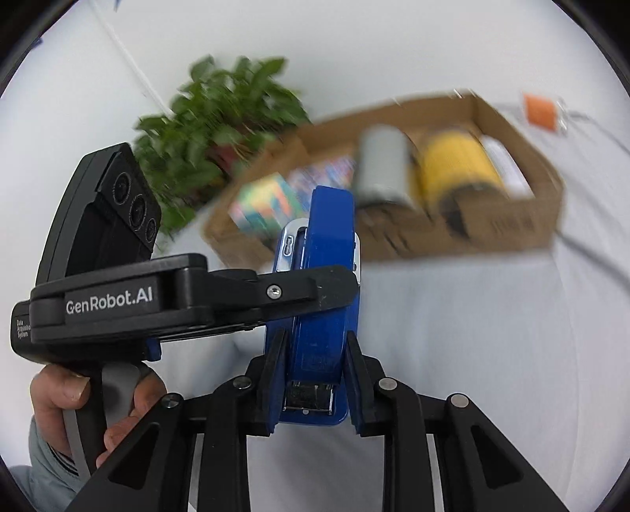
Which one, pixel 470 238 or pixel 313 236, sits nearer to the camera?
pixel 313 236

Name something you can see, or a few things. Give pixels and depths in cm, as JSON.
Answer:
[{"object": "potted plant", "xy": [220, 118], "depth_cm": 46.0}]

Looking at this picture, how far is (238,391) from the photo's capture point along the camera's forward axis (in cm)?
7.1

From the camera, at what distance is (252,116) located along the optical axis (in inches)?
19.11

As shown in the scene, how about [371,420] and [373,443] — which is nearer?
[371,420]

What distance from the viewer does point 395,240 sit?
0.202m

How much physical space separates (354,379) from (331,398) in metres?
0.036

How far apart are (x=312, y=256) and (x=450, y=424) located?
9.8 cm

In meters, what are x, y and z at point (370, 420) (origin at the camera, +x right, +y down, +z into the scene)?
(0.016, 0.046, 0.063)

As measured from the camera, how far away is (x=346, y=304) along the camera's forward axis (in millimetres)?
105

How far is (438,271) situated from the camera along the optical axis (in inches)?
7.57

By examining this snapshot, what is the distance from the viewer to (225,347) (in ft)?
0.758

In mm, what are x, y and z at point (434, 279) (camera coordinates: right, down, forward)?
(100, 8, 190)

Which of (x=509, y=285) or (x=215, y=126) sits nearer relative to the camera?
(x=509, y=285)

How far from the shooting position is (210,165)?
1.788 ft

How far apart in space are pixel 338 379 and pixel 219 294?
6.9 cm

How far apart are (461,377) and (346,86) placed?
0.655 meters

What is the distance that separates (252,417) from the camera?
63mm
